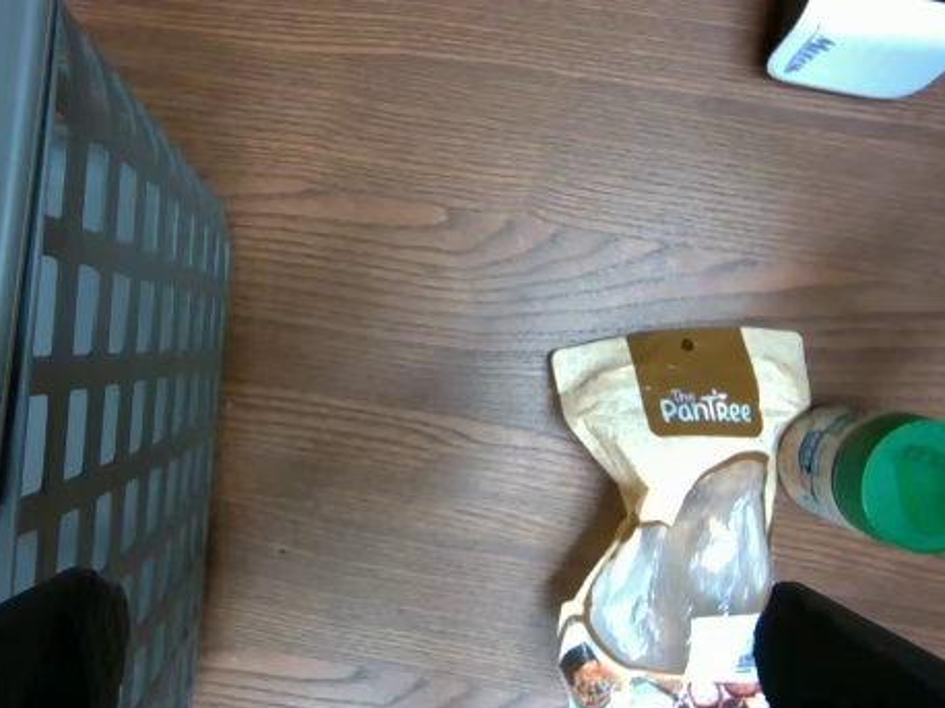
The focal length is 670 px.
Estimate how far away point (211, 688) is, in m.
0.414
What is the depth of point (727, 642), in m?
0.373
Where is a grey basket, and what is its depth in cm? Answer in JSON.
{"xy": [5, 261], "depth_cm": 12.7}
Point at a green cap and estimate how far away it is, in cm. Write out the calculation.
Position in the image: (917, 471)
Endpoints: (900, 545), (931, 419)
Size in pixels = √((931 - 900)² + (545 - 419)²) = 130 px
Actual size ≈ 6.3 cm
Depth = focal length × actual size / size in pixels = 670 × 6.3 / 130 = 32.5 cm
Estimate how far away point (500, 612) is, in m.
0.410
